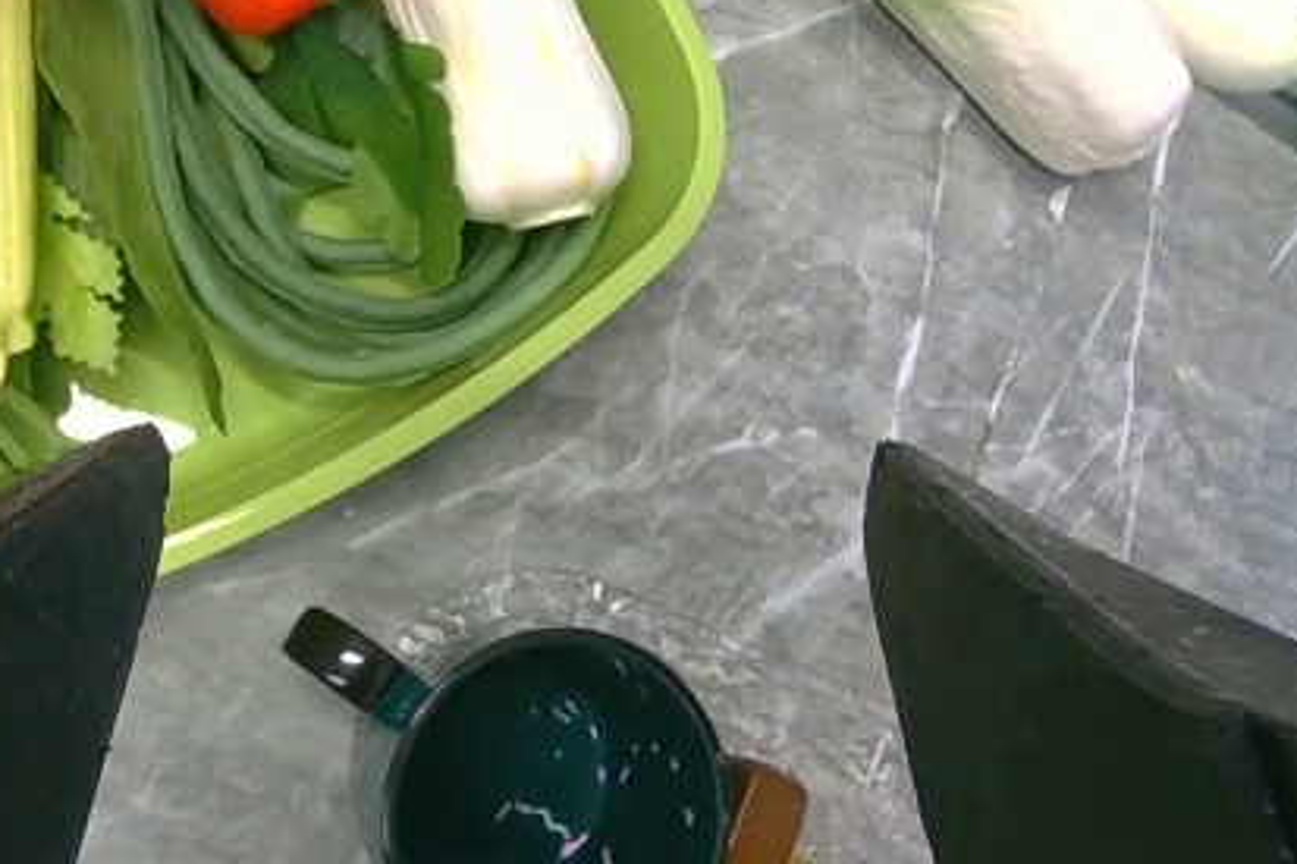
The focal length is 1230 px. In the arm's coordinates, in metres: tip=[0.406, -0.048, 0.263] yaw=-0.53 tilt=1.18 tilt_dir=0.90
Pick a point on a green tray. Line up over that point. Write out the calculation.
Green tray: at (211, 513)
Spot straight below the gripper: (279, 586)
Offset right in the image ≈ -0.026 m
Offset up in the image ≈ 0.013 m
Image right, in the arm's axes = (cos(yaw), sin(yaw)) = (cos(-0.53), sin(-0.53)) = (0.863, -0.506)
Image up, in the arm's axes = (-sin(yaw), cos(yaw)) = (0.506, 0.863)
Move = offset right · image right + offset up · image up = -0.026 · (0.863, -0.506) + 0.013 · (0.506, 0.863) = (-0.016, 0.024) m
Target = tip + move = (0.406, -0.048) + (-0.016, 0.024) = (0.390, -0.024) m
Distance to move = √((-0.016)² + 0.024²) = 0.029 m
Lined up before moving (within 0.02 m)? 0.029 ≥ 0.02, so no
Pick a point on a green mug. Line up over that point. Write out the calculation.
Green mug: at (554, 780)
Spot straight below the gripper: (279, 586)
Offset right in the image ≈ 0.084 m
Offset up in the image ≈ -0.055 m
Image right, in the arm's axes = (cos(yaw), sin(yaw)) = (cos(-0.53), sin(-0.53)) = (0.863, -0.506)
Image up, in the arm's axes = (-sin(yaw), cos(yaw)) = (0.506, 0.863)
Move = offset right · image right + offset up · image up = 0.084 · (0.863, -0.506) + (-0.055) · (0.506, 0.863) = (0.045, -0.090) m
Target = tip + move = (0.406, -0.048) + (0.045, -0.090) = (0.451, -0.138) m
Distance to move = √(0.045² + (-0.090)²) = 0.101 m
Lined up before moving (within 0.02 m)? 0.101 ≥ 0.02, so no
